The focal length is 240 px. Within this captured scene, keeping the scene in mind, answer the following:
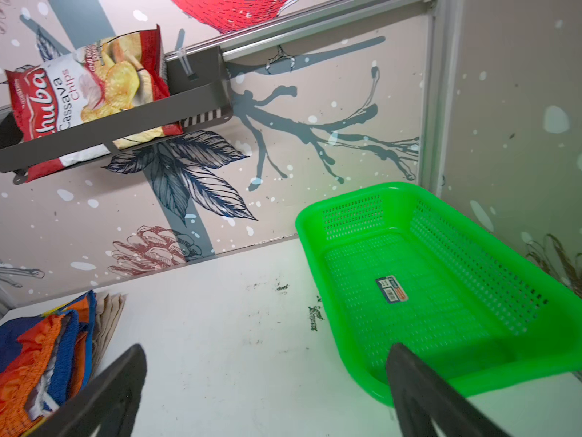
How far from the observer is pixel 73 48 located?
0.416 metres

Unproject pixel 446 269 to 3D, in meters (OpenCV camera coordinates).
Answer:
(0.267, 0.083, 0.457)

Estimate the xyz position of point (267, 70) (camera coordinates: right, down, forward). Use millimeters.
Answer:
(-48, -278, 484)

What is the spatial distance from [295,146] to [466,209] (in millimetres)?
379

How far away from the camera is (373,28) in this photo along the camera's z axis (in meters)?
0.469

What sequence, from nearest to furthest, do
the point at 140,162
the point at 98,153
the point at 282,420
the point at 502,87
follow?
the point at 282,420
the point at 98,153
the point at 502,87
the point at 140,162

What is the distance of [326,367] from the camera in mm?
373

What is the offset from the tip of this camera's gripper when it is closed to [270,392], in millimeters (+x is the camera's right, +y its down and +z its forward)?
(-22, 188, 265)

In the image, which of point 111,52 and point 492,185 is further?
point 492,185

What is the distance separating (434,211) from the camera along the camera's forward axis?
46.9cm

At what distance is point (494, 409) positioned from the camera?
0.311m

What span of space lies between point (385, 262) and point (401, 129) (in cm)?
28.3

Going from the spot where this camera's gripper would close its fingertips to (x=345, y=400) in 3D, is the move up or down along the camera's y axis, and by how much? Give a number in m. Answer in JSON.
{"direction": "down", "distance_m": 0.178}

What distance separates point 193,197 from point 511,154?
2.018ft

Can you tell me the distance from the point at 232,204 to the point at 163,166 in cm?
18.5

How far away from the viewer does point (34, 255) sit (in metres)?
0.595

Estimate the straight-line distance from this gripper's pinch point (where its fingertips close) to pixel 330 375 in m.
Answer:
0.324

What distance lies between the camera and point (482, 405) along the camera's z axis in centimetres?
31.4

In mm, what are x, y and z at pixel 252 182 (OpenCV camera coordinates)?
(-98, -84, 597)

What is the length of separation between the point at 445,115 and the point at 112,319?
2.715 ft

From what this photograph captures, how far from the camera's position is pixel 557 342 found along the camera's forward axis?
0.995 ft

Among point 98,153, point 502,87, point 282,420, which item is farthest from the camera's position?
point 502,87

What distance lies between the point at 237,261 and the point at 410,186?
41.7 centimetres

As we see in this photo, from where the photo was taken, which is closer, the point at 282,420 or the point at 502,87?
the point at 282,420

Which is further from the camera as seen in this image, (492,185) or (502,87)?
(492,185)

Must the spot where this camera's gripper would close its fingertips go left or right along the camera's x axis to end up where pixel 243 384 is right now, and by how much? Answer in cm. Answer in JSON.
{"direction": "left", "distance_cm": 6.4}

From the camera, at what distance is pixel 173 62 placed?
400 mm
